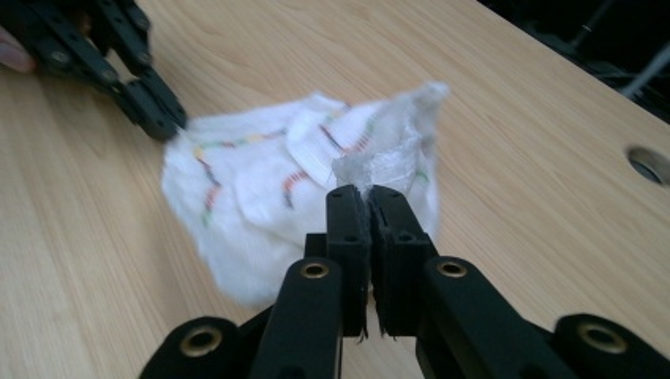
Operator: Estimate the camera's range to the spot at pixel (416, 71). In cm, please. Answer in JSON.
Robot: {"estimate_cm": 33.9}
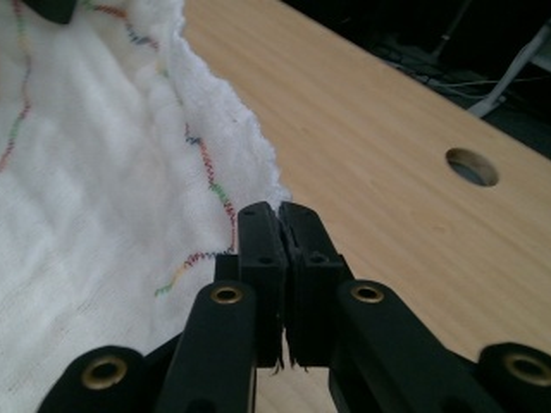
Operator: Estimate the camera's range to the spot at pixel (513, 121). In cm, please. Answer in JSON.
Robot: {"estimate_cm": 183.2}
